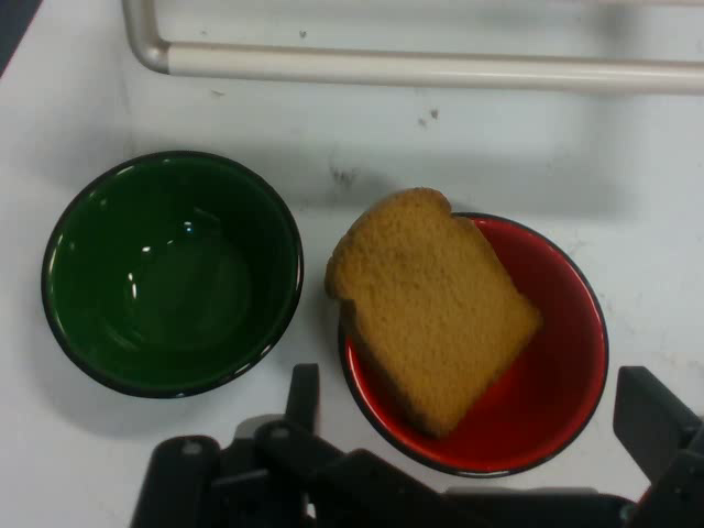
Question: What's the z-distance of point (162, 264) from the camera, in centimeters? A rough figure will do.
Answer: 46 centimeters

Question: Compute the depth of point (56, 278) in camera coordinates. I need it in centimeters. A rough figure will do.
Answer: 39 centimeters

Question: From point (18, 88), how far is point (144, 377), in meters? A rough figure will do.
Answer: 0.26 meters

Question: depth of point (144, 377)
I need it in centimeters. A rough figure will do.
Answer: 40 centimeters

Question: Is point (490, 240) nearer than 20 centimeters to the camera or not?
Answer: no

